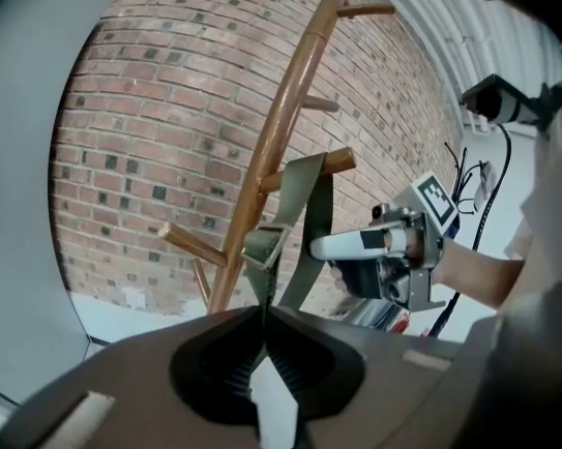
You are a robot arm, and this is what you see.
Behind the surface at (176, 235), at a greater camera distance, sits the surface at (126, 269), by 29.2 cm.
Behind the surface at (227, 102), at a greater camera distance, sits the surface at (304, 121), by 10.6 cm.
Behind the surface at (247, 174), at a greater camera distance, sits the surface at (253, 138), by 28.0 cm.
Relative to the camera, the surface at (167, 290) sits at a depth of 50.5 cm.
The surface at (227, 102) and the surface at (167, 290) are 71.2 cm apart.
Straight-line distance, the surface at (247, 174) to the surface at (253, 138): 35.4 cm.
